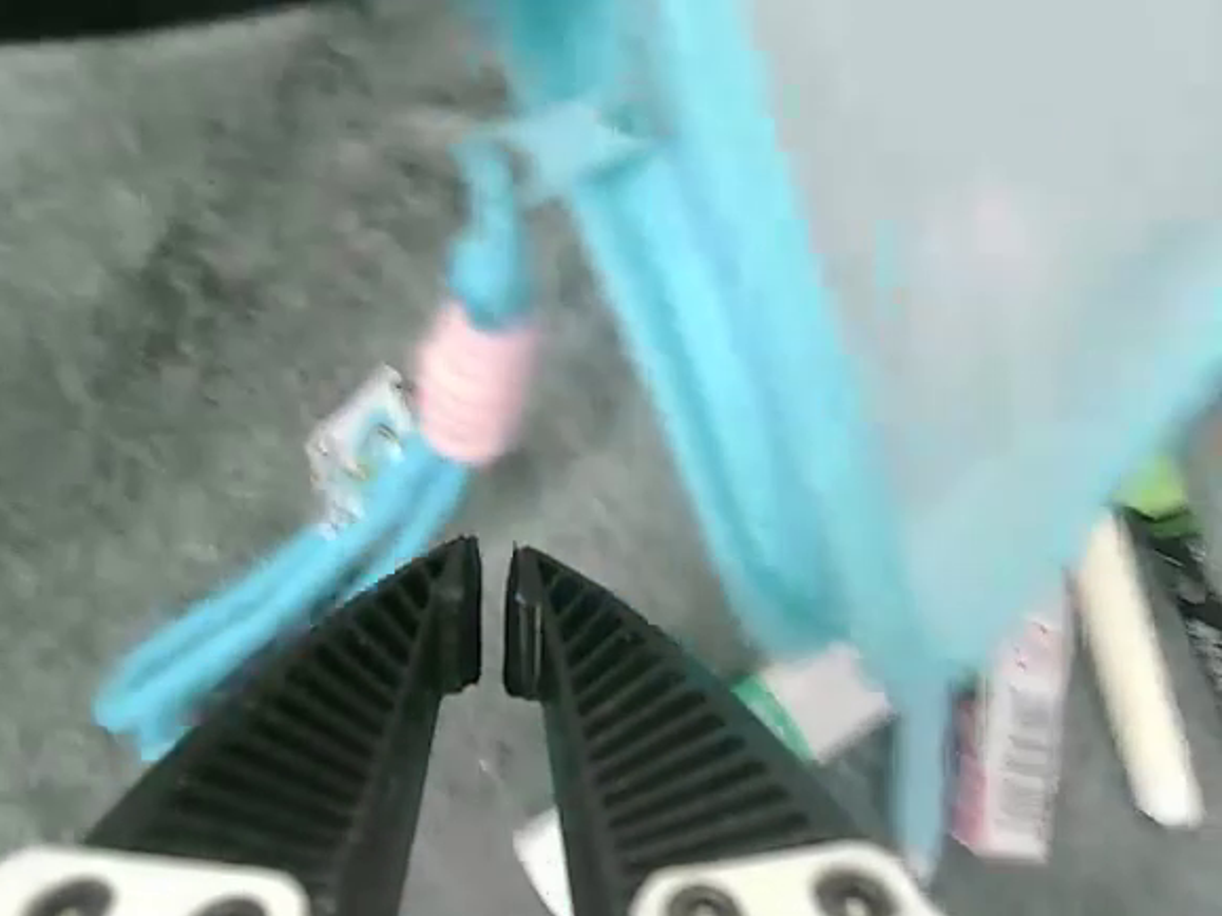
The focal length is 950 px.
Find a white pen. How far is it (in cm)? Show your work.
Pixel: (1138, 676)
Opposite edges: (1092, 533), (1174, 825)
Span in pixels = √((1174 - 1092)² + (825 - 533)²) = 303 px
Real span ≈ 6.8 cm
Distance from the camera = focal length · real span / span in pixels = 950 · 6.8 / 303 = 21.3 cm
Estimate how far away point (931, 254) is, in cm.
20.9
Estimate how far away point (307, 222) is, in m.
0.193
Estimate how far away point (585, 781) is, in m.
0.090
